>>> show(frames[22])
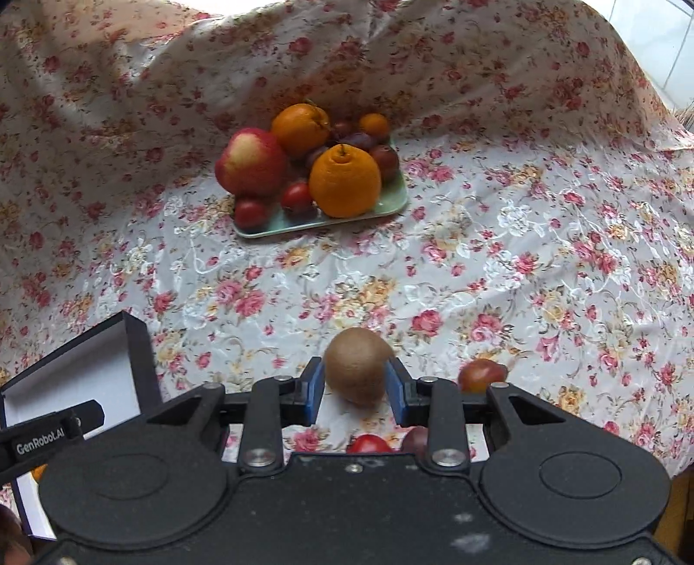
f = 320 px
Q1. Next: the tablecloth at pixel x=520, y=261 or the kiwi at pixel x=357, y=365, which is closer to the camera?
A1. The kiwi.

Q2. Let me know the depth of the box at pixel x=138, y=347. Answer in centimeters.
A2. 24.5 cm.

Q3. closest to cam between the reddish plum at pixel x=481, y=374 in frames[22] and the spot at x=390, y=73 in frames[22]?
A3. The reddish plum at pixel x=481, y=374 in frames[22].

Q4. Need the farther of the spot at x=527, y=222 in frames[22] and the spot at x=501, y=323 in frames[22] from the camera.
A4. The spot at x=527, y=222 in frames[22].

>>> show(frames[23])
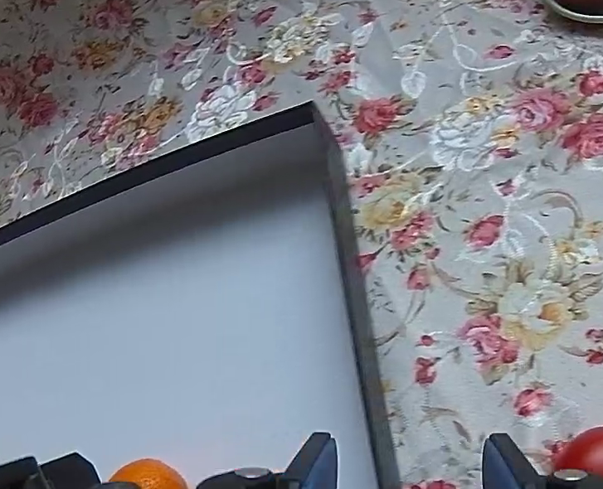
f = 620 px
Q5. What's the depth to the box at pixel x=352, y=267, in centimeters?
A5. 23.6 cm.

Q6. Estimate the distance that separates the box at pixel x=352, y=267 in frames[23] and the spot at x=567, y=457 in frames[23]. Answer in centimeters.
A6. 10.6 cm.

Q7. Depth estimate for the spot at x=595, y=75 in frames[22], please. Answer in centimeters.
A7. 28.1 cm.

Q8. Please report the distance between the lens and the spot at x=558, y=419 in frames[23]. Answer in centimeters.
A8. 21.1 cm.

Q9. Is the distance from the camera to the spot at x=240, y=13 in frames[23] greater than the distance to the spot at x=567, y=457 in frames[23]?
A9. Yes.

